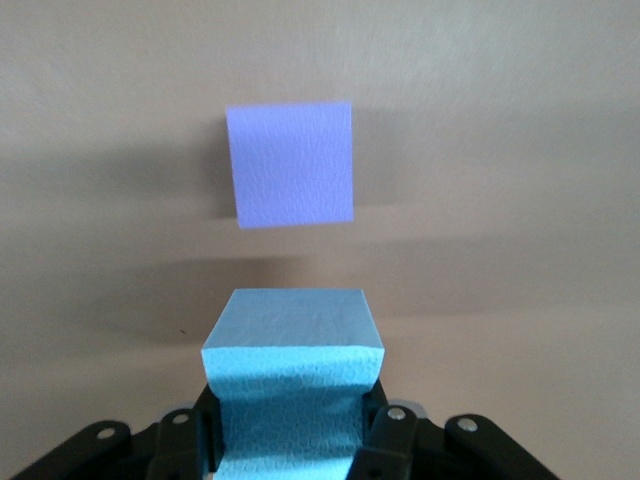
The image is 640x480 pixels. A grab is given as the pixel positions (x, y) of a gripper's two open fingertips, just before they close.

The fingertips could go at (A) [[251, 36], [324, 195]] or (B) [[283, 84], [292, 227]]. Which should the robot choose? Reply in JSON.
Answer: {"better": "B", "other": "finger_hits_object"}

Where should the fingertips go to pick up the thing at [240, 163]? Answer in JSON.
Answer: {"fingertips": [[220, 164], [363, 156]]}

